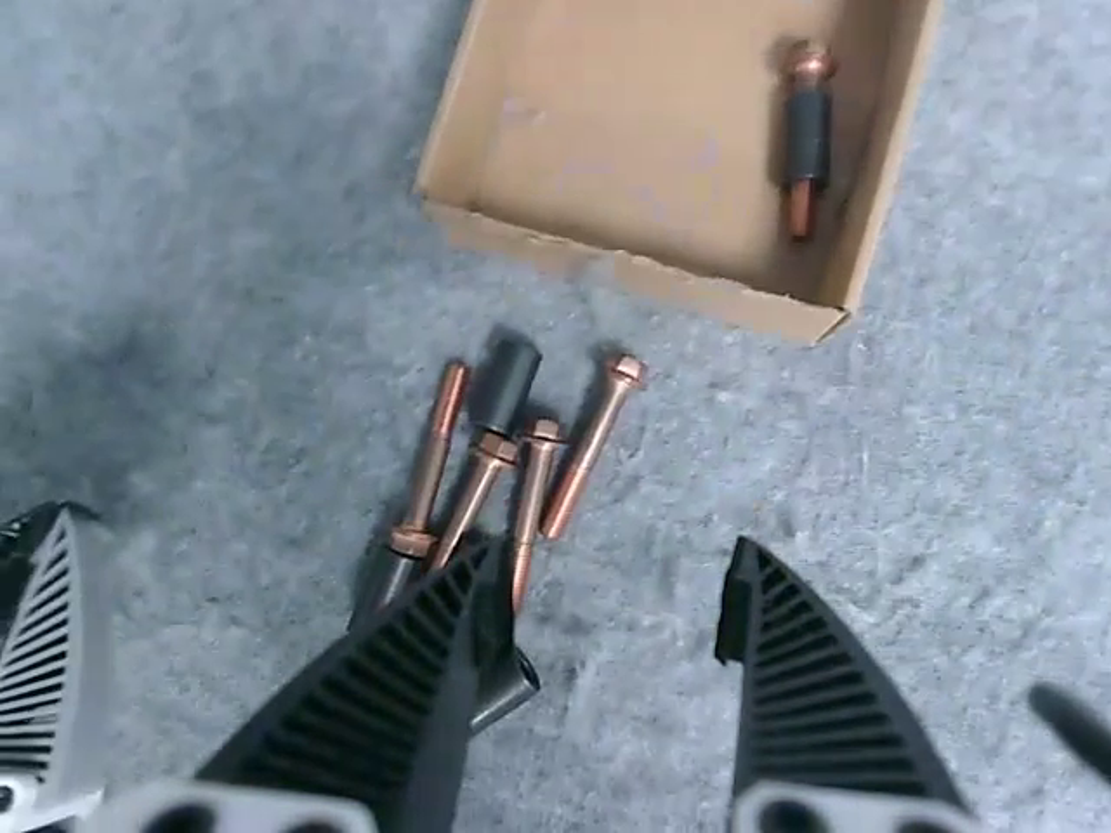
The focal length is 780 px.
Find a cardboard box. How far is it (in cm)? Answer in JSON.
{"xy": [591, 157], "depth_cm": 31.3}
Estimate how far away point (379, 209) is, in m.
0.320
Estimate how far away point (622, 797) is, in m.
0.287
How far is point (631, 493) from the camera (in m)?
0.299
